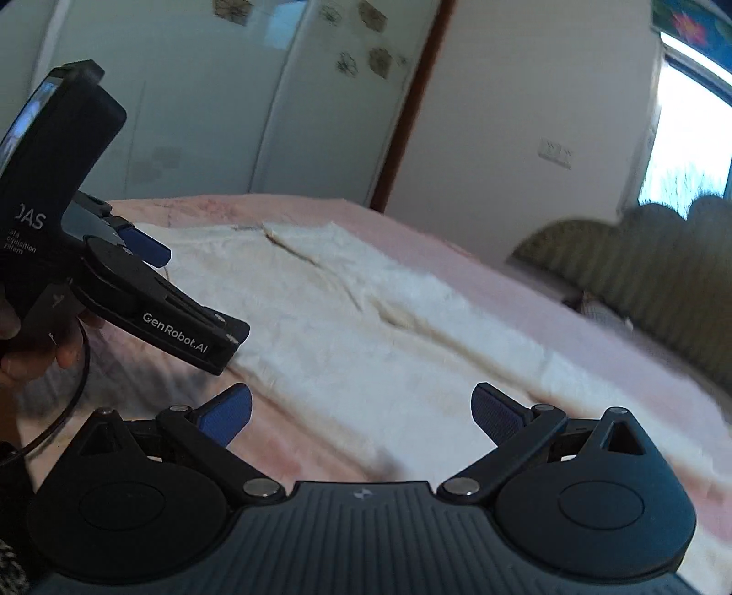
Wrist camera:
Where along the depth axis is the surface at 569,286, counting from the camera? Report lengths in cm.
132 centimeters or so.
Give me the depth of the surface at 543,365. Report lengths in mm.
Close to 515 millimeters.
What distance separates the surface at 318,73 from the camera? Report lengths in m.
Around 1.04 meters.
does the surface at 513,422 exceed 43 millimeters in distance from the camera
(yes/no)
Yes.
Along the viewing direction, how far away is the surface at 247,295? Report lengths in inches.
Somewhere near 16 inches.
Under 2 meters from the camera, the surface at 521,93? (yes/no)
Yes.
